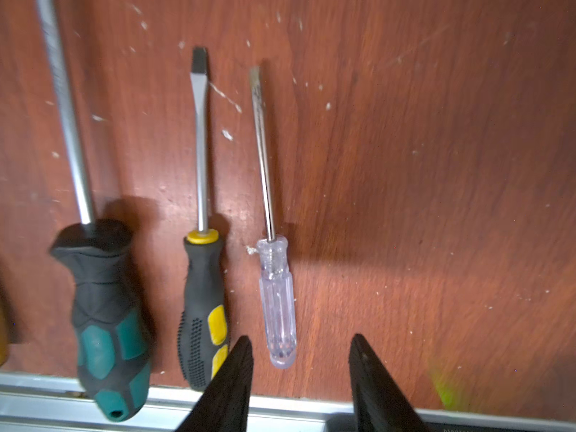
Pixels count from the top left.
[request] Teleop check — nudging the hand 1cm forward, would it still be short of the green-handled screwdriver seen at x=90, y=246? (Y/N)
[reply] Y
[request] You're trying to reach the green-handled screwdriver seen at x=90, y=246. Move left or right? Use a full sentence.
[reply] Relative to the gripper, the green-handled screwdriver seen at x=90, y=246 is on the left.
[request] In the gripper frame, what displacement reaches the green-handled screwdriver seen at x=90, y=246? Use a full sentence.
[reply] In the end effector's own frame, reaching the green-handled screwdriver seen at x=90, y=246 takes a move of 9.4cm left, 3.0cm up and 2.4cm forward.
